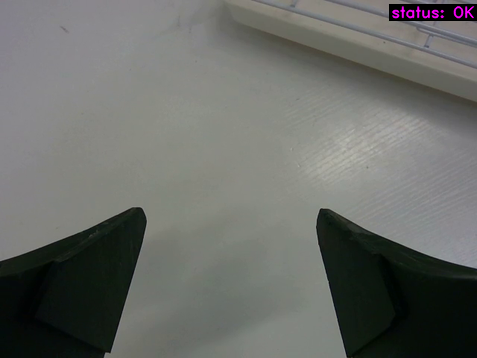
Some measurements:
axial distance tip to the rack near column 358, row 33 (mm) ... 163
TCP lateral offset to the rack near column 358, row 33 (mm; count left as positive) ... -103
